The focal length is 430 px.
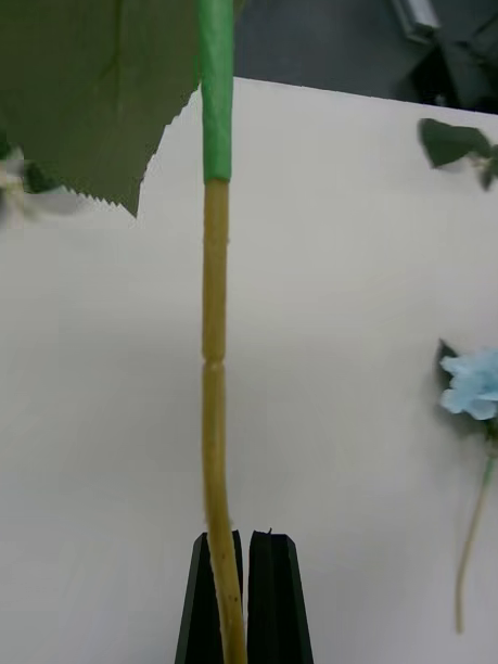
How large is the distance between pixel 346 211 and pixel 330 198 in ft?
0.080

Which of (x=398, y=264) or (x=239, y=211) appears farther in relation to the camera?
(x=398, y=264)

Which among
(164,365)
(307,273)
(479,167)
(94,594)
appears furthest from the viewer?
(479,167)

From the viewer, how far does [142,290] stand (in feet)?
1.102

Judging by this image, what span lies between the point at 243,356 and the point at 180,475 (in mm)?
110

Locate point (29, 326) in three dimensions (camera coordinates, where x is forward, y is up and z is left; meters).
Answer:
(0.288, 0.004, 0.149)

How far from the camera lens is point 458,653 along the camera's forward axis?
38.7 cm

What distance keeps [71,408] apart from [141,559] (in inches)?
4.40

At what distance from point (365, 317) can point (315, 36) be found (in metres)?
1.982

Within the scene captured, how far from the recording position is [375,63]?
6.877 feet

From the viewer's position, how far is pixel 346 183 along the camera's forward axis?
498 mm

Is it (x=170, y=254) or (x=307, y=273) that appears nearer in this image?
(x=170, y=254)

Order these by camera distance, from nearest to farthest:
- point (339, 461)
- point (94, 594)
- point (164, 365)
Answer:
1. point (94, 594)
2. point (164, 365)
3. point (339, 461)

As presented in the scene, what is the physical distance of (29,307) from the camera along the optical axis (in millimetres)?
291

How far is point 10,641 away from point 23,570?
36 mm

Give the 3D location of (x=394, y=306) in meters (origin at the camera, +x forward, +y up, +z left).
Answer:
(0.478, 0.029, -0.163)

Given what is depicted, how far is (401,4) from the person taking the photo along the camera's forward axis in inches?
89.74

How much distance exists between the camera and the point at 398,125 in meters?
0.590

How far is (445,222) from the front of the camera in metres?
0.578

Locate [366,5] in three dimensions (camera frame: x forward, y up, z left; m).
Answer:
(2.194, 1.698, -0.608)

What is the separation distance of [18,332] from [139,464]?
122 millimetres

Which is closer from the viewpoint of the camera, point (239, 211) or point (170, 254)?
point (170, 254)

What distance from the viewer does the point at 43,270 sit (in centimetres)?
30.3
